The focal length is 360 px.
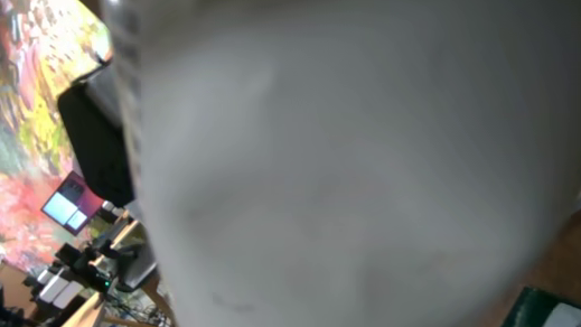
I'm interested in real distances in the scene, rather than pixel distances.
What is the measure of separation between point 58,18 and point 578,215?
9.484ft

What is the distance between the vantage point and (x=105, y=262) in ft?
4.880

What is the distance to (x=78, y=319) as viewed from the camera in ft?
5.099

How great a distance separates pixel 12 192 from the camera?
286.8 centimetres

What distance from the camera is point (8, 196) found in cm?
287.7

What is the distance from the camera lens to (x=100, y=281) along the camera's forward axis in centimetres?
146.6

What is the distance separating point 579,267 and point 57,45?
2.951 meters

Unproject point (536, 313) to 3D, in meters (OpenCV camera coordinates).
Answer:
(0.246, 0.150, 0.364)

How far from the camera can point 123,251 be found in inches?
57.67

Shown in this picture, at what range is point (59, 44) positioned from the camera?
2.442 m

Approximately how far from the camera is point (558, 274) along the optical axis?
382 mm

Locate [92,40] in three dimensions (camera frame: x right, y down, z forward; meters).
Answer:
(-1.366, -0.845, 2.467)

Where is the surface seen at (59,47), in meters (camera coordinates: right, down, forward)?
(-1.586, -0.797, 2.450)

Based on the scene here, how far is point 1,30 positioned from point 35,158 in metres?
0.949

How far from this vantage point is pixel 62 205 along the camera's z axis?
9.391ft
